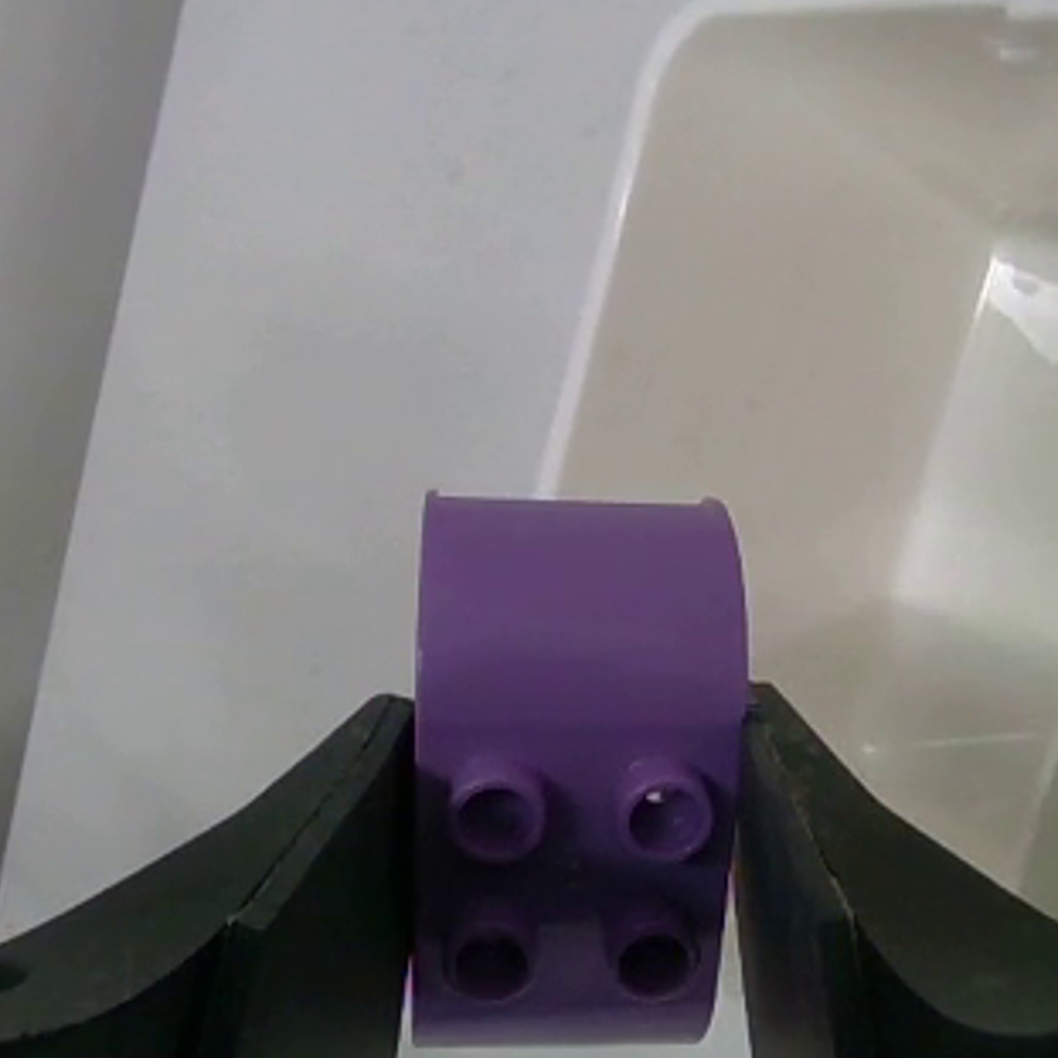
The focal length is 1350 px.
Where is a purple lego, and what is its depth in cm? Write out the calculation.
Position in the image: (569, 705)
Endpoints: (568, 1041), (588, 500)
Apparent size = √((588 − 568)² + (1041 − 500)²) = 541 px
True size ≈ 5.5 cm
Depth = focal length × true size / apparent size = 1350 × 5.5 / 541 = 13.7 cm
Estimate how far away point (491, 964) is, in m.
0.133
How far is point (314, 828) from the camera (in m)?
0.103
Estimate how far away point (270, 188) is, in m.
0.513
